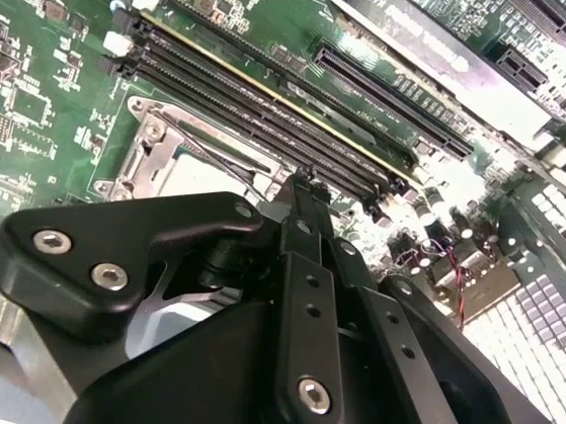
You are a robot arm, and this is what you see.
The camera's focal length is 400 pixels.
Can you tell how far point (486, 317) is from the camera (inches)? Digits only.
8.7

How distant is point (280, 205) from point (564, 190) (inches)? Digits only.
3.8

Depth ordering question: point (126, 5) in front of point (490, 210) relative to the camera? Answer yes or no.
yes

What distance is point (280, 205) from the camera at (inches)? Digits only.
5.5

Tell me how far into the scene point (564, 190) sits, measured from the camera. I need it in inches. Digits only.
5.3

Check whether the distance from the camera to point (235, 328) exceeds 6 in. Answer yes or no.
no

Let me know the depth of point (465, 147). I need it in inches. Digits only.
7.5

